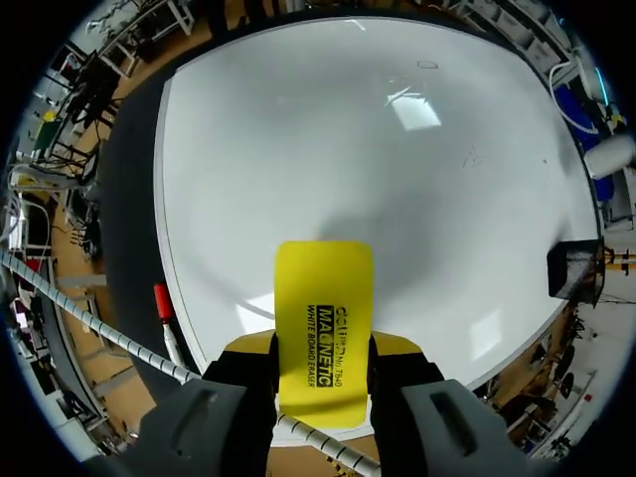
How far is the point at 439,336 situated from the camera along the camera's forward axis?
0.17 m

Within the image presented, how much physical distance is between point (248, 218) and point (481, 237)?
231 millimetres

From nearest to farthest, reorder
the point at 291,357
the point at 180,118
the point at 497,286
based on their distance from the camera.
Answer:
the point at 291,357, the point at 497,286, the point at 180,118

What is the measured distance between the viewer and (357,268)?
0.317 feet

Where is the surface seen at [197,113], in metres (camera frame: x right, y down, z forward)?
(-0.157, -0.161, 0.189)

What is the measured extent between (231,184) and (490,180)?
279 millimetres

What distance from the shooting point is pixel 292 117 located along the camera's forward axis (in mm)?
183

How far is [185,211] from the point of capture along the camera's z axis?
0.597 feet

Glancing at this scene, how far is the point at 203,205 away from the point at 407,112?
0.767 ft

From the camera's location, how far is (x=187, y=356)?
17.9 cm

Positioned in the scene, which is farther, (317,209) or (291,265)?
(317,209)

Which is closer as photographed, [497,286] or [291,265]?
[291,265]

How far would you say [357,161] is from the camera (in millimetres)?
179

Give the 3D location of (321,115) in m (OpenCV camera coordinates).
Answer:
(-0.002, -0.128, 0.183)

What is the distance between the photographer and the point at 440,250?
0.567 ft

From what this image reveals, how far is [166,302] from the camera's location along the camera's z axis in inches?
6.99

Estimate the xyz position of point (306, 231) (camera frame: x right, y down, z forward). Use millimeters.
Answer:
(-14, -10, 177)

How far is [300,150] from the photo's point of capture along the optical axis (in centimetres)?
18.1

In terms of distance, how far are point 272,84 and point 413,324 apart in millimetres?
295

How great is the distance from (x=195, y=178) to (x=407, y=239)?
0.22 meters

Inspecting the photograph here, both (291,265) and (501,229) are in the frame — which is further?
(501,229)

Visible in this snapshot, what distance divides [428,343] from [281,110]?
0.28 meters

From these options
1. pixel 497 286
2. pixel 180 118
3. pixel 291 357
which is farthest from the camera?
pixel 180 118
